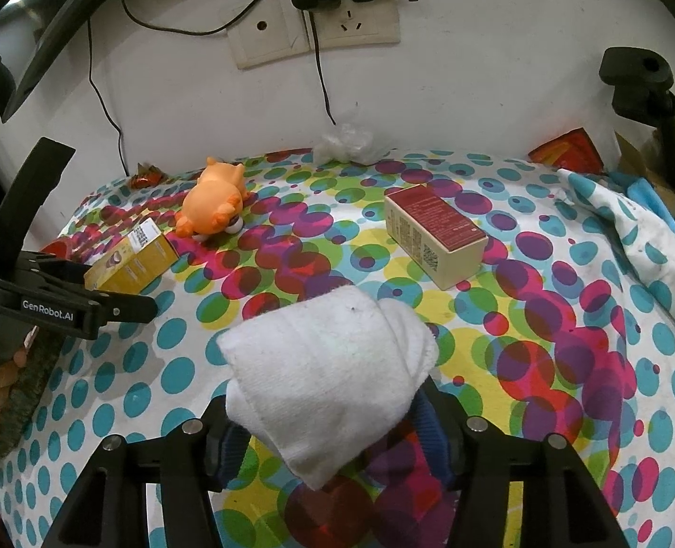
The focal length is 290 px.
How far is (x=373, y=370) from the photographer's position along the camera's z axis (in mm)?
83

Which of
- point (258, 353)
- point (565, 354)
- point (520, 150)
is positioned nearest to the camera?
point (258, 353)

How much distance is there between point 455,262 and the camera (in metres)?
0.137

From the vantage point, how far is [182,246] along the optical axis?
226 millimetres

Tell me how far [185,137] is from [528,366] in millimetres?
426

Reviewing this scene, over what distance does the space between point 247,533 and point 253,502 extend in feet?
0.049

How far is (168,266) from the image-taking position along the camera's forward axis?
209 millimetres

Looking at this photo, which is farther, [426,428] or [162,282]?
[162,282]

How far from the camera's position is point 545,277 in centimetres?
14.2

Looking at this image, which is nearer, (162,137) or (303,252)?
(303,252)

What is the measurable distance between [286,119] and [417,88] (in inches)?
5.60

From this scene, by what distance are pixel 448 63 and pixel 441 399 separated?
0.878ft

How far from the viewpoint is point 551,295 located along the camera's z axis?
0.133 m

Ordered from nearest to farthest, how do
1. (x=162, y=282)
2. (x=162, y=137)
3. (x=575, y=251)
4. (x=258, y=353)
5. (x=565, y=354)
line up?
(x=258, y=353) < (x=565, y=354) < (x=575, y=251) < (x=162, y=282) < (x=162, y=137)

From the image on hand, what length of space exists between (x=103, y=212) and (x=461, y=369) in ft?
1.557

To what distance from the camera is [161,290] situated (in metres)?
0.193

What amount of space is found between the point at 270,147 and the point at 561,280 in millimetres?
315

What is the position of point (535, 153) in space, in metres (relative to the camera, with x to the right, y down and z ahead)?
(0.201, -0.126, 0.231)

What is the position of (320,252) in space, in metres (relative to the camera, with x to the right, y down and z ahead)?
(-0.011, -0.014, 0.187)

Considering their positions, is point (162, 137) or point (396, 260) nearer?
point (396, 260)

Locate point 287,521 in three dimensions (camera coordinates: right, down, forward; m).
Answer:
(-0.019, 0.097, 0.083)

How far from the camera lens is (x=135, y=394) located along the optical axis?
0.437 ft

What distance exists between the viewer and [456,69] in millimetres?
202
